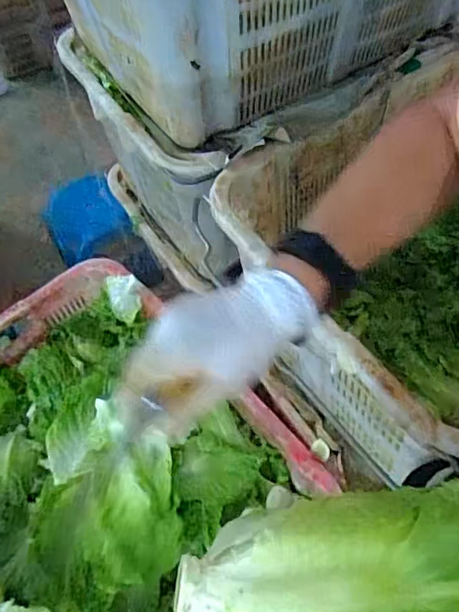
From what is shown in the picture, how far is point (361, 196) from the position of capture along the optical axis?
0.374 metres

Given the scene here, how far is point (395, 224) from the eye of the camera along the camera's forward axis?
1.273 ft

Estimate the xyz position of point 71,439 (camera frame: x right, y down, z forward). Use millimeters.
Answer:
(-250, 209, 886)

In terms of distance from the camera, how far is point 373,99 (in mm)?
728

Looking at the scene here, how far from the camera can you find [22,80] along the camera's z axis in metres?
2.087

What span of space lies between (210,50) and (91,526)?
0.675 meters

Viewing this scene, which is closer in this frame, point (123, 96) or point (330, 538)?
point (330, 538)

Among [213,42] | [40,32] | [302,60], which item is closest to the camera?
[213,42]

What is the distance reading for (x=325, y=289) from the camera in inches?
14.16

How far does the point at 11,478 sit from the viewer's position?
35.02 inches

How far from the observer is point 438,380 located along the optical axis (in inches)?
26.87

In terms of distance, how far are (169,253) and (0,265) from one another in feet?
2.915

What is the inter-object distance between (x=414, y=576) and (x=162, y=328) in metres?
0.205

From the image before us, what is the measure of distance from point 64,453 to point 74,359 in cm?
17.3

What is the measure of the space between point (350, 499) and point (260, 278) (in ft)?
0.511

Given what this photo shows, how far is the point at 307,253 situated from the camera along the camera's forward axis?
1.180 feet

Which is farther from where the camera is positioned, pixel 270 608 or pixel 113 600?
pixel 113 600

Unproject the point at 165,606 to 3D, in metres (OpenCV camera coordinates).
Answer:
(-0.088, 0.426, 0.816)

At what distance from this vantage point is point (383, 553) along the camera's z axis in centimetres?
30.3

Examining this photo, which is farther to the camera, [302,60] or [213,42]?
[302,60]

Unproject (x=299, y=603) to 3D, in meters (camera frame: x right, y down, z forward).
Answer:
(0.039, 0.154, 0.291)

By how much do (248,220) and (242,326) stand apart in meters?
0.421

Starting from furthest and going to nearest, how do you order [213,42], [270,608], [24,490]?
[24,490] > [213,42] > [270,608]
